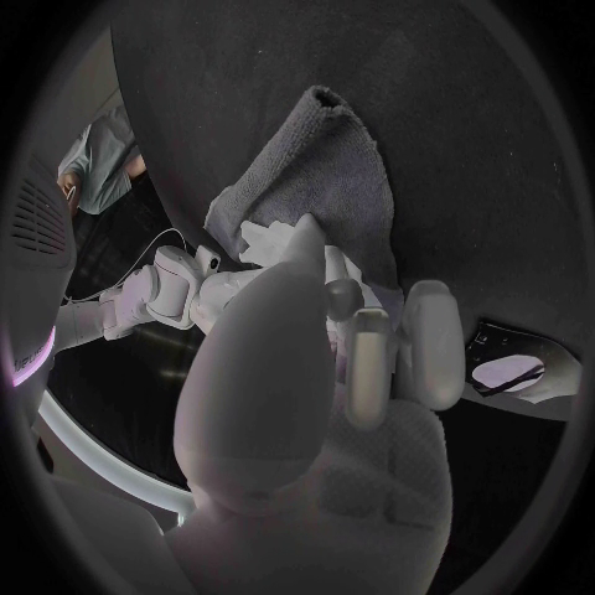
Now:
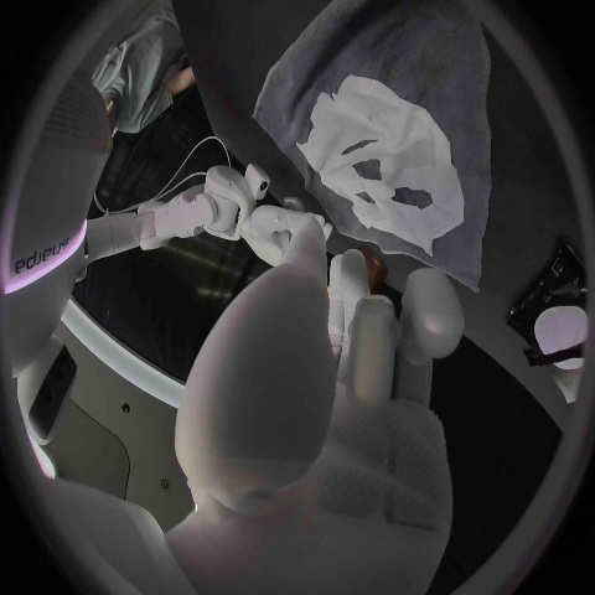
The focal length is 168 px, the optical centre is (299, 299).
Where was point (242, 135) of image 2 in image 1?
[196, 235]
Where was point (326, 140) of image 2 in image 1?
[265, 261]
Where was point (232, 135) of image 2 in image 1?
[188, 233]
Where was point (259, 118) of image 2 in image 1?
[209, 230]
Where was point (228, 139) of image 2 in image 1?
[185, 234]
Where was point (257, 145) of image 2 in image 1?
[210, 246]
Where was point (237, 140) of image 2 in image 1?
[193, 237]
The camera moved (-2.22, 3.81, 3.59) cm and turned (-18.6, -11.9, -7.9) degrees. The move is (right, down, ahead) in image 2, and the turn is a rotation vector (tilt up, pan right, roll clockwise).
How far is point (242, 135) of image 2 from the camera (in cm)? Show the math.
In image 1: (196, 235)
Lens distortion: too large to triangulate
Depth by eye ≈ 33.9 cm
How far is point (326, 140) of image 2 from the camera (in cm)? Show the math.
In image 1: (265, 261)
Lens distortion: too large to triangulate
Depth by eye ≈ 16.5 cm
